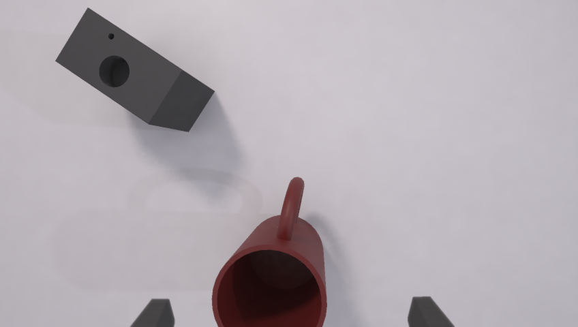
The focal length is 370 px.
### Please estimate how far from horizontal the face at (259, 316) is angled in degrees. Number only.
90

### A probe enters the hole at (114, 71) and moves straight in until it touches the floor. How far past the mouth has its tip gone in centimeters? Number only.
1.6

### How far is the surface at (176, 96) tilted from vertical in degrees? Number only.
0

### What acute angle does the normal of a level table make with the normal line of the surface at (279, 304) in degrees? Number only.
90

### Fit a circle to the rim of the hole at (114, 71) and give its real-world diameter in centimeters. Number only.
2.1

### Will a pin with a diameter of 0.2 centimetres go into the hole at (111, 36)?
Yep

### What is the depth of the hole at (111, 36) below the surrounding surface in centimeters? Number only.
0.5

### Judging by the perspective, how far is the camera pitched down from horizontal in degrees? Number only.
86

